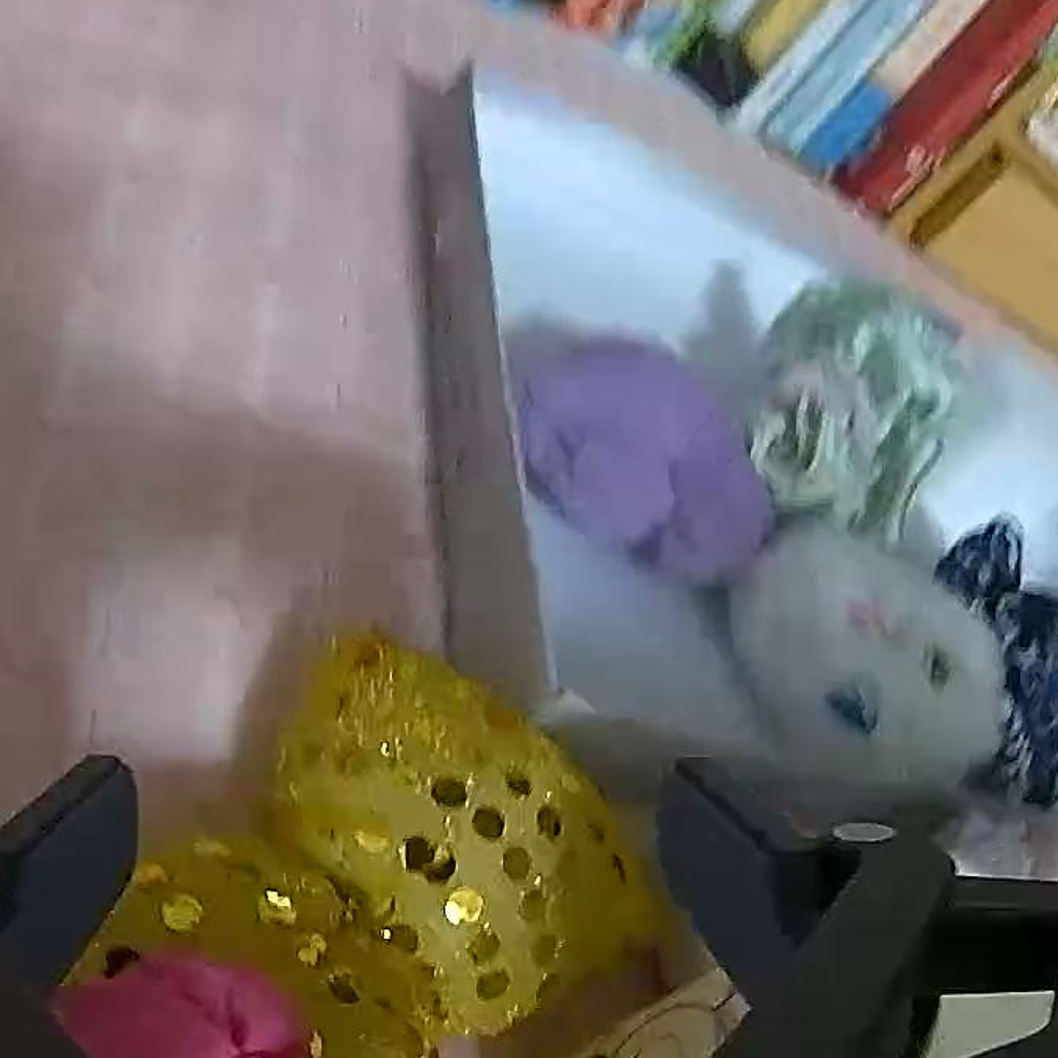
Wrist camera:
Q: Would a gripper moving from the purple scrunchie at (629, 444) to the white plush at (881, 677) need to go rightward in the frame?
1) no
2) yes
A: 2)
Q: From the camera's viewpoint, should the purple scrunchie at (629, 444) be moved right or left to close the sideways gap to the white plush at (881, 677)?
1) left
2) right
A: 2)
